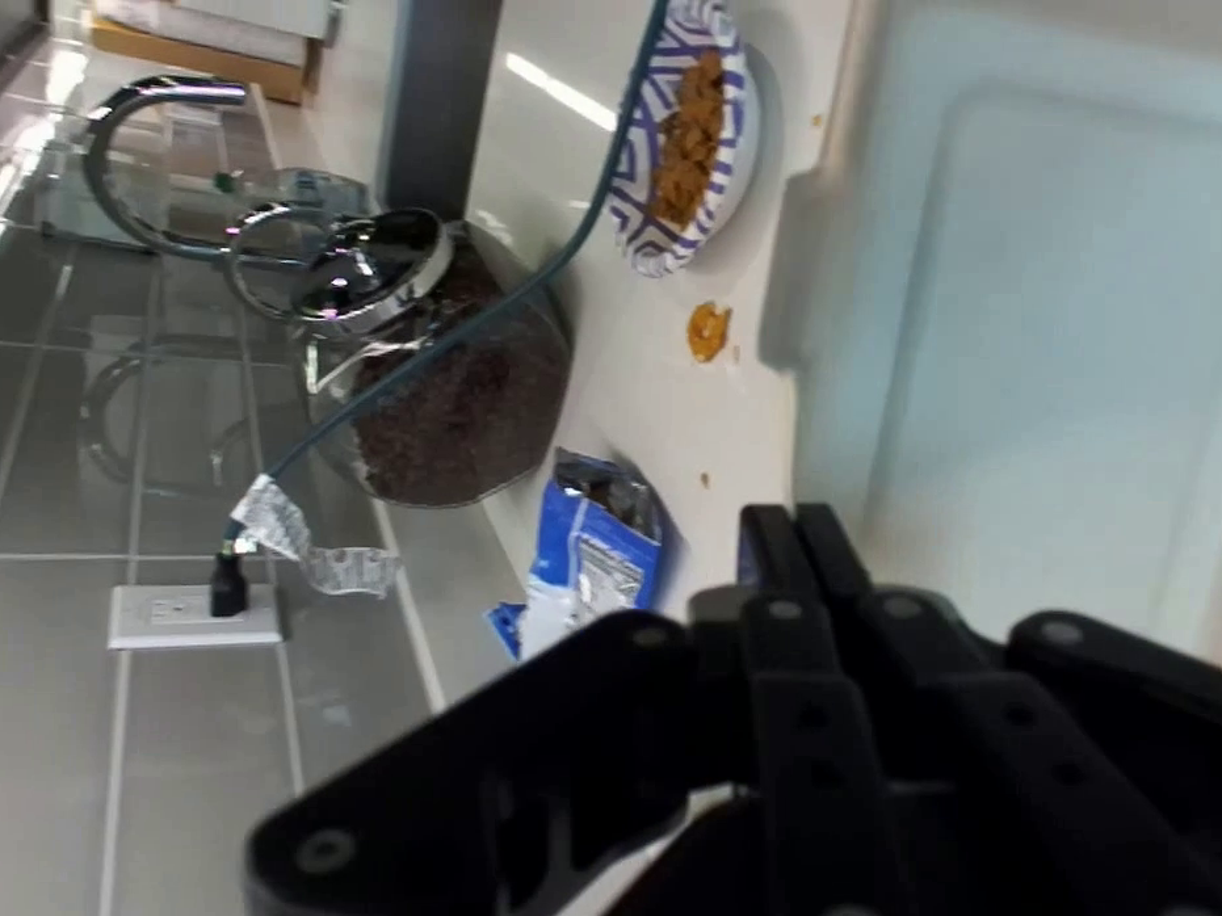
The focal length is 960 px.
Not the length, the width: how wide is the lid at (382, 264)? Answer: 125 mm
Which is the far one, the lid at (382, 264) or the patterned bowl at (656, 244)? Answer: the lid
